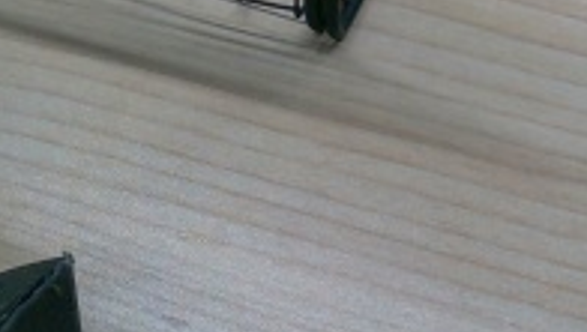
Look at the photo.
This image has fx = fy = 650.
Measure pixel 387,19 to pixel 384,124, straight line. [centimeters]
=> 2.6 cm.
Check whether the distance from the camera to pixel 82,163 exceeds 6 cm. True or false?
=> True.
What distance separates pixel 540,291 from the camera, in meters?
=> 0.100 m.
